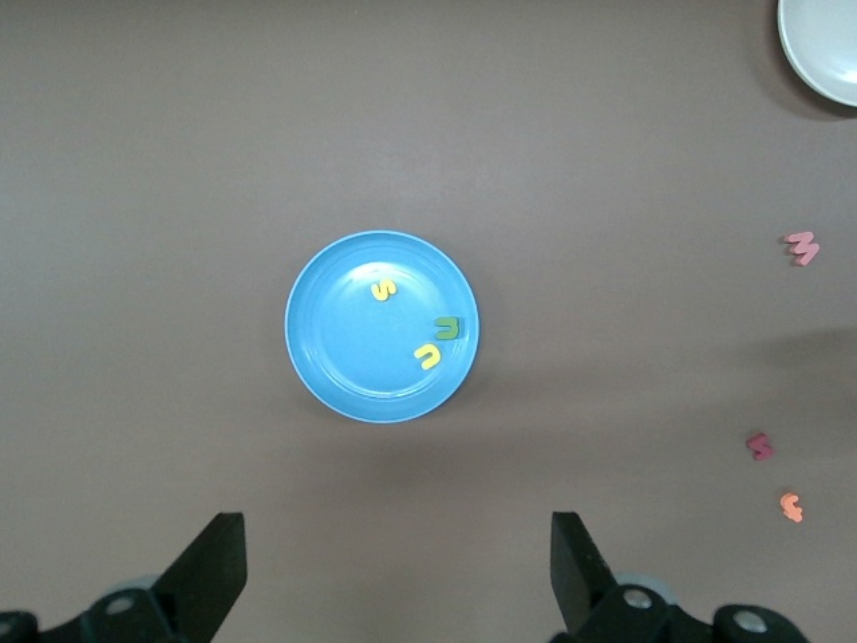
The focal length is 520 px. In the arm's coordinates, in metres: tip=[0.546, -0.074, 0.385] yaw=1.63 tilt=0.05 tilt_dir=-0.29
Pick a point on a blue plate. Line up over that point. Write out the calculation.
Blue plate: at (382, 318)
Spot straight below the gripper: (430, 336)
Offset right in the image ~ -0.050 m
Offset up in the image ~ 0.020 m
Image right, in the arm's axes = (cos(yaw), sin(yaw)) = (cos(1.63), sin(1.63)) = (-0.059, 0.998)
Image up, in the arm's axes = (-sin(yaw), cos(yaw)) = (-0.998, -0.059)
Move = offset right * image right + offset up * image up = -0.050 * (-0.059, 0.998) + 0.020 * (-0.998, -0.059) = (-0.017, -0.051) m
New position = tip + move = (0.546, -0.074) + (-0.017, -0.051) = (0.529, -0.125) m
Distance to move = sqrt((-0.017)**2 + (-0.051)**2) = 0.054 m
Lined up before moving (within 0.02 m)? 0.054 >= 0.02, so no
